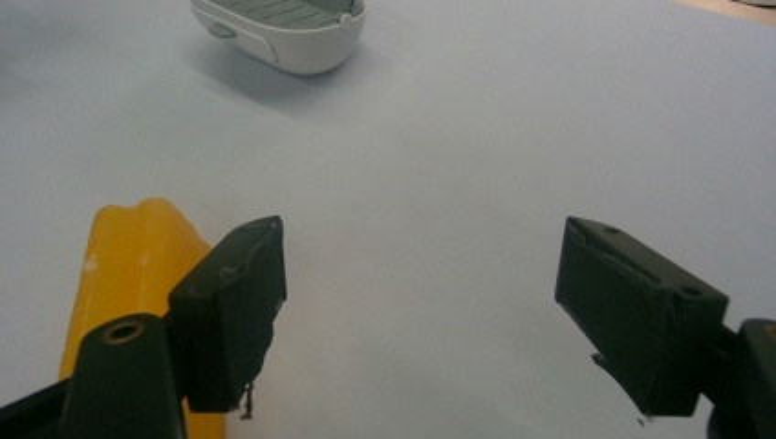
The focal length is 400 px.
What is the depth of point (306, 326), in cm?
19.8
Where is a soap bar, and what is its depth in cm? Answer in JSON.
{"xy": [138, 266], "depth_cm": 14.4}
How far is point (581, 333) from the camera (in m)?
0.19
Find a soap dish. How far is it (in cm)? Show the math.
Position in the image: (282, 28)
Edge pixels: (218, 37), (357, 37)
Size in the image = 357 - 218 = 139 px
Real size ≈ 9.2 cm
Distance from the camera = focal length * real size / size in the image = 400 * 9.2 / 139 = 26.5 cm
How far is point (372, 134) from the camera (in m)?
0.26
